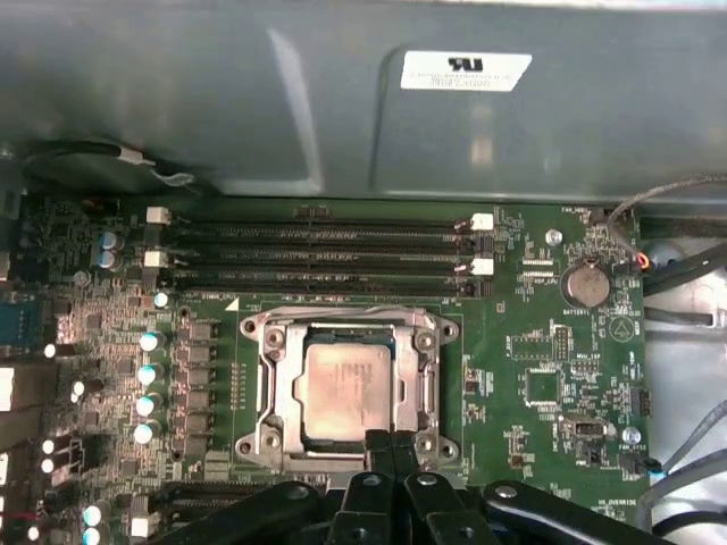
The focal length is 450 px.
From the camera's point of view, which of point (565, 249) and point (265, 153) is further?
point (565, 249)

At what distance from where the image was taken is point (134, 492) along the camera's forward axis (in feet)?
0.673

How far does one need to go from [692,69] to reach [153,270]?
20.1 centimetres

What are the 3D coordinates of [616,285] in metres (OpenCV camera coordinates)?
(0.125, 0.004, 0.219)

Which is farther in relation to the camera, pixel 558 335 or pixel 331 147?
pixel 558 335

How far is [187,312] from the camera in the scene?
214 mm

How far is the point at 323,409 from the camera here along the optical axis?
203 mm

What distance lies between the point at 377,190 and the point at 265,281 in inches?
2.69

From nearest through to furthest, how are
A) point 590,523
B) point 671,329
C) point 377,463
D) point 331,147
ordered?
point 590,523, point 377,463, point 331,147, point 671,329

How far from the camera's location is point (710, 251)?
23.0 cm

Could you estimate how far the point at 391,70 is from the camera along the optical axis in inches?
4.44

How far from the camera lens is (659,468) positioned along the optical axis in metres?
0.190

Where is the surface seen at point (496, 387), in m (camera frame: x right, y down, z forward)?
(0.065, 0.052, 0.213)

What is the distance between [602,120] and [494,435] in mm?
143

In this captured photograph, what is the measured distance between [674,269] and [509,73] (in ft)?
0.575

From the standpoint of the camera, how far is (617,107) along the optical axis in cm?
12.9

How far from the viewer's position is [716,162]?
0.171 m

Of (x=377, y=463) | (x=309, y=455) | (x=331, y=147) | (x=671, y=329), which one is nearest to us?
(x=377, y=463)

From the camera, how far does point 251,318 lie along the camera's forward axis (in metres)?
0.213

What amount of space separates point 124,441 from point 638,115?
0.242 metres

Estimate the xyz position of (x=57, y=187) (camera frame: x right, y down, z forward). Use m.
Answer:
(-0.140, -0.041, 0.206)

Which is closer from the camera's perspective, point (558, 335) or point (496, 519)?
point (496, 519)

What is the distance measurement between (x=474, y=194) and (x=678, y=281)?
0.117 meters
